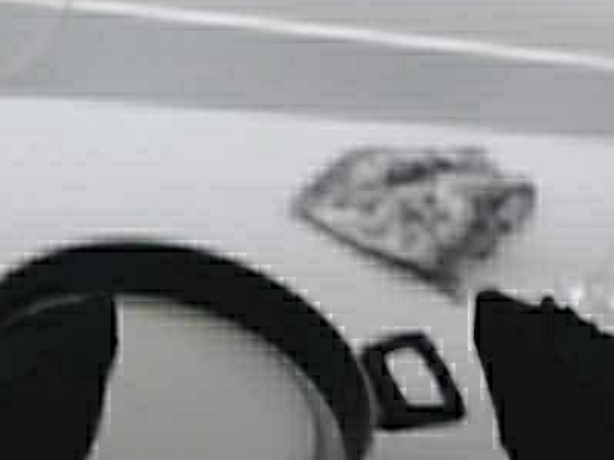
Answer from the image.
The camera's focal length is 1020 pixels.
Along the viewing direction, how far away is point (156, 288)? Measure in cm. 60.8 cm
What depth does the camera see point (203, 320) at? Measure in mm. 614 mm
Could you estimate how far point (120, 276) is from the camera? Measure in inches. 23.5 in
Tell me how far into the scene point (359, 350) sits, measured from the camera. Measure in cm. 69.0 cm
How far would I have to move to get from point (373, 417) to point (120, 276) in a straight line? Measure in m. 0.169 m
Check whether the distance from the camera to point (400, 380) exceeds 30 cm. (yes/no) yes
